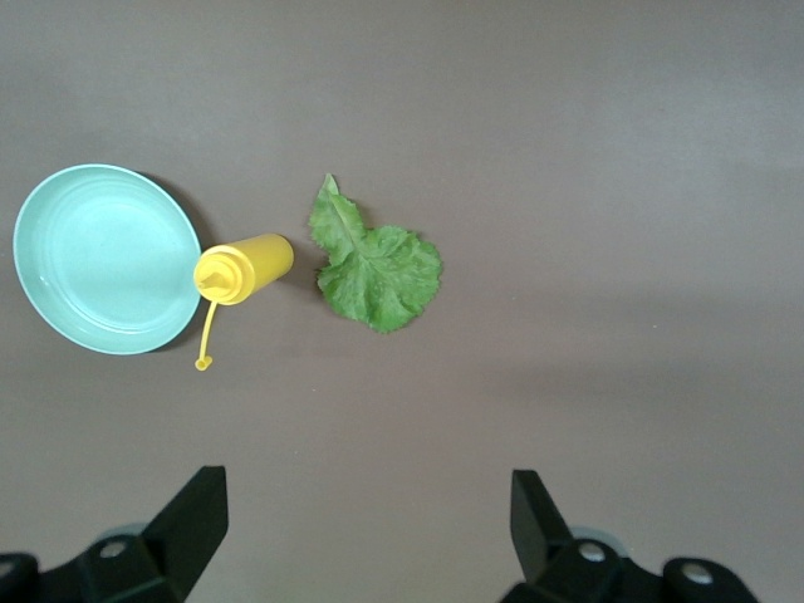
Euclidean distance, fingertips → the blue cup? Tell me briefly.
No blue cup in view, so I can't say.
In the robot's wrist image, does the tool tip move up or down to aim at the lettuce seen at (374, 266)? Tell me briefly.
Direction: up.
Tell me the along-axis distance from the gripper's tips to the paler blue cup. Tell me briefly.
There isn't a paler blue cup in this view.
